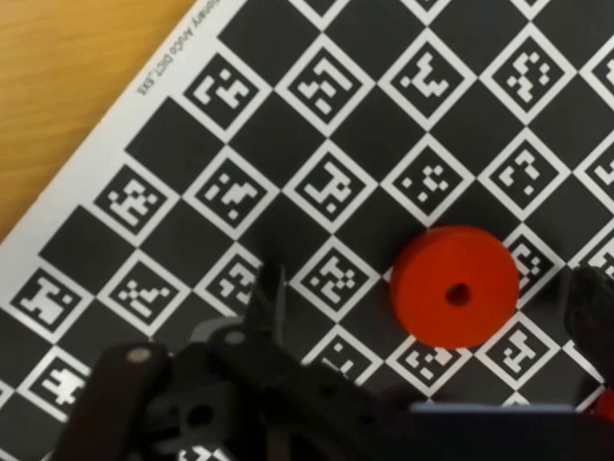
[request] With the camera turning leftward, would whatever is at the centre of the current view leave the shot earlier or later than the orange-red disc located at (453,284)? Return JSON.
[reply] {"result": "later"}
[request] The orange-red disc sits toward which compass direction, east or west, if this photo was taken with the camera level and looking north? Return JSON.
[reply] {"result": "east"}
